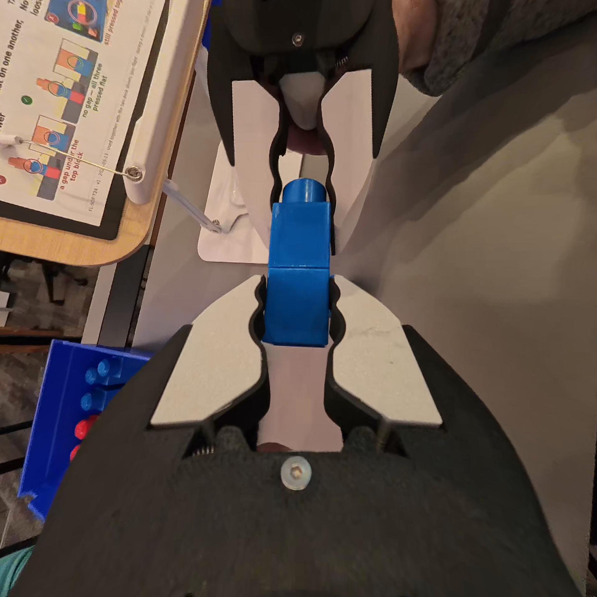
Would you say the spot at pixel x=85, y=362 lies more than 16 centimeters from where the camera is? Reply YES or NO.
YES

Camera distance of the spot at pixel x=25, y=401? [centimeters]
I'd say 234.3 centimeters.

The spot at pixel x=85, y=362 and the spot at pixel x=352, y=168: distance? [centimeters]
Straight line: 48.6 centimeters.

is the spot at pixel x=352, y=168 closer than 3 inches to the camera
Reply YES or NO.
NO

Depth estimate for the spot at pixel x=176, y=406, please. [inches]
It's about 2.6 inches away.

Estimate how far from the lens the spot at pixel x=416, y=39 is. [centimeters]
18.5 centimeters, roughly.

